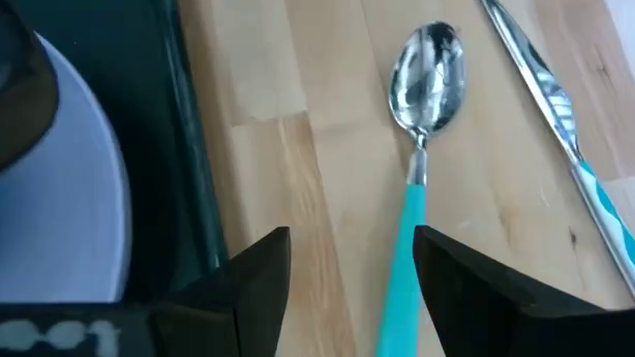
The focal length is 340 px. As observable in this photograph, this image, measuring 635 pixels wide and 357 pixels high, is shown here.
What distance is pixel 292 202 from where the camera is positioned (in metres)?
0.168

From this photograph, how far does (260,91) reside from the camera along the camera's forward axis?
18.1 cm

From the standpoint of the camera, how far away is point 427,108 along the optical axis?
0.516 ft

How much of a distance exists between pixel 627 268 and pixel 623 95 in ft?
0.294

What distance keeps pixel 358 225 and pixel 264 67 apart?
9.8 centimetres

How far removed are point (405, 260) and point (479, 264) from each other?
0.078 metres

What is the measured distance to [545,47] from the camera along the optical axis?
177mm

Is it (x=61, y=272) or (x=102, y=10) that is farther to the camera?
(x=102, y=10)

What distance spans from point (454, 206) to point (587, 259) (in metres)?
0.066

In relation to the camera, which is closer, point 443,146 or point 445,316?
point 445,316

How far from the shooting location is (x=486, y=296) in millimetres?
66

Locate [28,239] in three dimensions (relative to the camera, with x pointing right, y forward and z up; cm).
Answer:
(-13.3, 15.6, -2.8)

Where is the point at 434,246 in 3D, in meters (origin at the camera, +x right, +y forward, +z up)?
(0.031, 0.088, -0.018)

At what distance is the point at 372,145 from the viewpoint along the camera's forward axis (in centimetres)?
16.8

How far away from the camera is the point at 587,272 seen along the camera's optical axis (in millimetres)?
151

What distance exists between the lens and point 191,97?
171mm

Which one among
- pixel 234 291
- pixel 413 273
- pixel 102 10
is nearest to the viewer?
pixel 234 291

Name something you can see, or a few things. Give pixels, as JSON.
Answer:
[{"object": "metal-bowled spoon", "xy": [415, 217]}]
